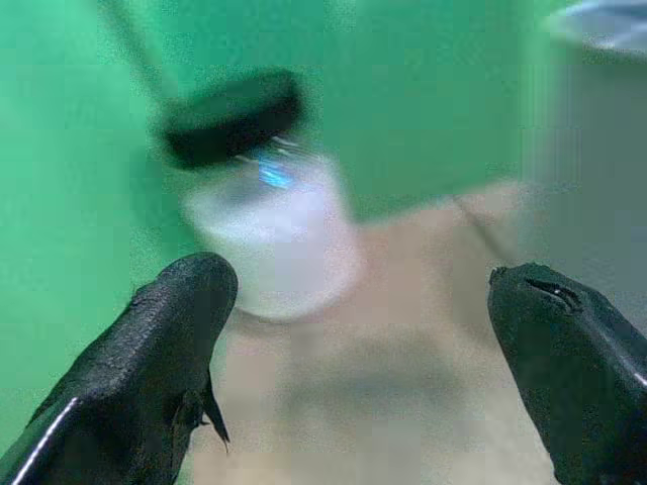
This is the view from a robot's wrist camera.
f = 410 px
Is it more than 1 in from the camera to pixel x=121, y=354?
Yes

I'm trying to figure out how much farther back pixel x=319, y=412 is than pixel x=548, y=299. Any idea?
Close to 6.9 in.

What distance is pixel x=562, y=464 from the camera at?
Roughly 2.9 in from the viewpoint.

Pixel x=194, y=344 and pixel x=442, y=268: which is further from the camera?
It's pixel x=442, y=268.

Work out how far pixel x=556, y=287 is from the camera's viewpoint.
It's 3.1 in away.

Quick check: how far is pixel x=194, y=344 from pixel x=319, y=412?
Around 7.8 in.

